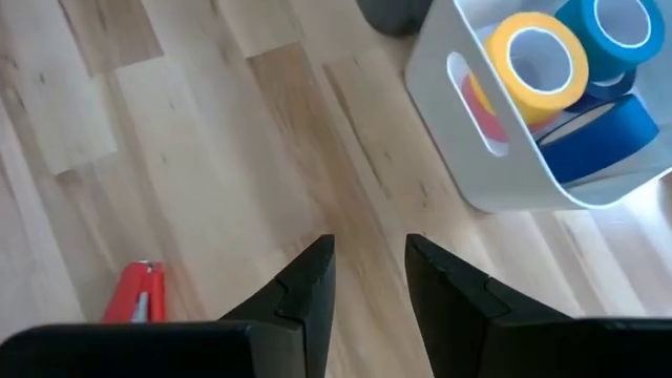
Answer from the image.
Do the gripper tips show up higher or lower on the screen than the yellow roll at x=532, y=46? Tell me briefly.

The gripper tips are lower in the 2D image.

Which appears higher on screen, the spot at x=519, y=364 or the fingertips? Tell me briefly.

The fingertips are higher in the frame.

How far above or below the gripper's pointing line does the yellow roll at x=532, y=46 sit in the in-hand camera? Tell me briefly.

Looks like 2.6 inches up.

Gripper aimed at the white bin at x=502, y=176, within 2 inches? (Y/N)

N

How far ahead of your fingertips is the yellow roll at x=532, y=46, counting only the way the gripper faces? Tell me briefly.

4.6 inches in the pointing direction.

